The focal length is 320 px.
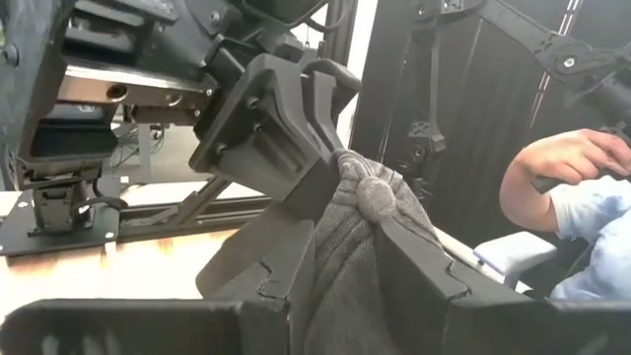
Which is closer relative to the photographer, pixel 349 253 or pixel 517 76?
pixel 349 253

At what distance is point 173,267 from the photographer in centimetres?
40.9

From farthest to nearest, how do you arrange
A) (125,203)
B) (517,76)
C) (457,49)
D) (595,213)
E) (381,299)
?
1. (457,49)
2. (517,76)
3. (595,213)
4. (125,203)
5. (381,299)

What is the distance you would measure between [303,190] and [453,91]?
2.215 metres

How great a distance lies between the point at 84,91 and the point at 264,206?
1.543ft

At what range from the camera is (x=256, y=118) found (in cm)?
13.1

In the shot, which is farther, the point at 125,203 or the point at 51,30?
the point at 125,203

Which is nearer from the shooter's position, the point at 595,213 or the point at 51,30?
the point at 51,30

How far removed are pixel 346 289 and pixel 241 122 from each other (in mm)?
75

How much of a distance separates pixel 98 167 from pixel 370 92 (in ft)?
8.552

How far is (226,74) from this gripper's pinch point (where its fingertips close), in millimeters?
76

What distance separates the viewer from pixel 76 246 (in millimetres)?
393

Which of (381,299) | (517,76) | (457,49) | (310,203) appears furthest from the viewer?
(457,49)

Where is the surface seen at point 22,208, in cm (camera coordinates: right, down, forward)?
(-40.0, 3.8, 42.8)

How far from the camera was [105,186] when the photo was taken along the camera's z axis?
46.9 centimetres

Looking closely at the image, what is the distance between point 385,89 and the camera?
263.9 cm

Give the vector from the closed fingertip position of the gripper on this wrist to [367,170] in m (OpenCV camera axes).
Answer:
(0.008, -0.023, 0.008)

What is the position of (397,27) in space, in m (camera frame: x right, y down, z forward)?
(0.612, -1.173, 2.426)

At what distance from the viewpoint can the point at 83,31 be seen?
0.097m

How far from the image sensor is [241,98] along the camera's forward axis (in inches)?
4.76

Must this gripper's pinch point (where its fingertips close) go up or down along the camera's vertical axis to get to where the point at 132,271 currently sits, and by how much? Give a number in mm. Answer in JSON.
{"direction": "down", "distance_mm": 93}

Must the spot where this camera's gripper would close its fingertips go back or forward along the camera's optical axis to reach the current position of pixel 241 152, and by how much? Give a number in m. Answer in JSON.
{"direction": "forward", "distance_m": 0.023}

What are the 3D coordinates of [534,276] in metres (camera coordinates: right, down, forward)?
(0.552, 0.244, 0.803)

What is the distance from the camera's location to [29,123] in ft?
0.304

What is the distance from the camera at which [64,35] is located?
86 millimetres

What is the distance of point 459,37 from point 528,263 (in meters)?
1.668
